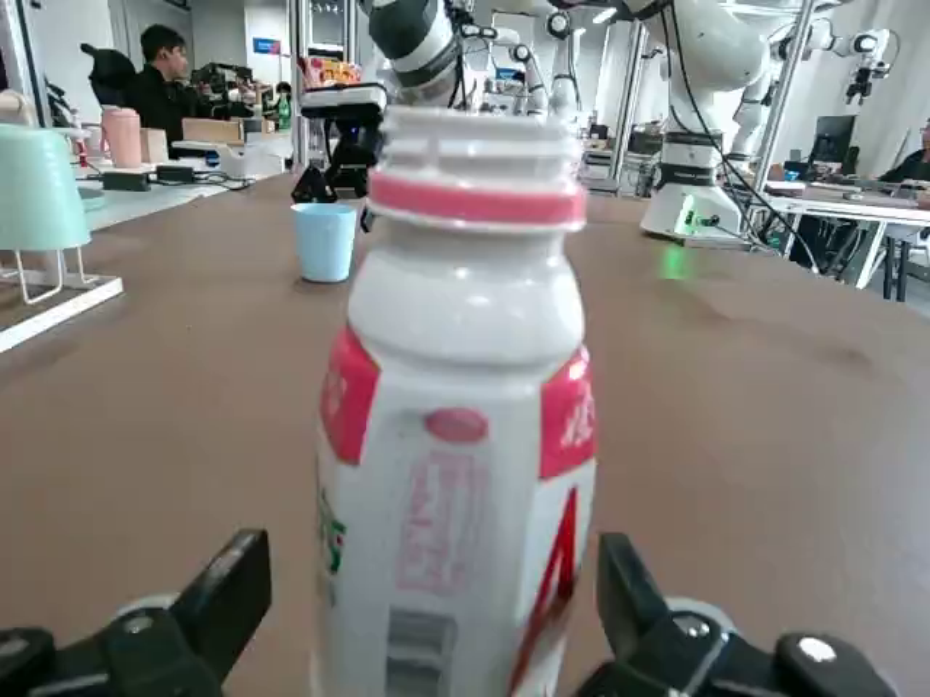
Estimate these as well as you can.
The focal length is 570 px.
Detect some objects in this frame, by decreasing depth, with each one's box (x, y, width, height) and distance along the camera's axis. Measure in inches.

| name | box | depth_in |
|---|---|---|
| cardboard box | [141, 128, 28, 36] | 66.0 |
| pink tumbler | [102, 107, 40, 61] | 59.3 |
| light blue cup | [291, 203, 66, 80] | 25.4 |
| light blue cup | [0, 125, 90, 126] | 16.3 |
| white plastic bottle | [311, 107, 283, 590] | 3.8 |

